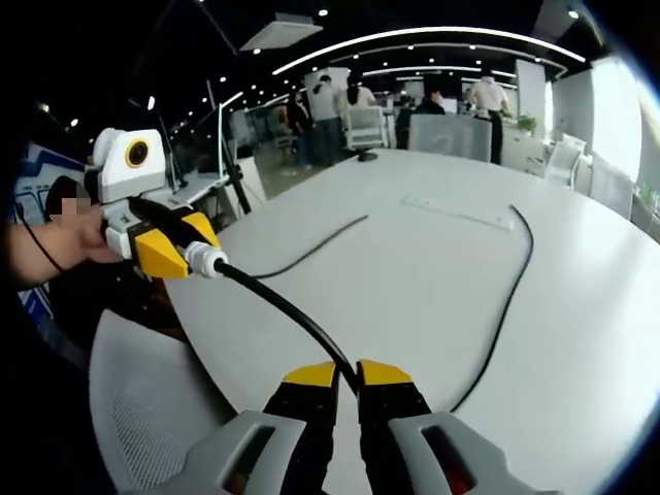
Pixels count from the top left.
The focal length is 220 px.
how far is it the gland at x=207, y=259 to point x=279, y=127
556.6 cm
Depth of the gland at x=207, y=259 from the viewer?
11.4 cm
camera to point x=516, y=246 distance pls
35.3 cm
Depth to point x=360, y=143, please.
248.7 cm
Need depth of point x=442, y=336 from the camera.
25.6 cm
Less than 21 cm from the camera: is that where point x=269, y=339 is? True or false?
False
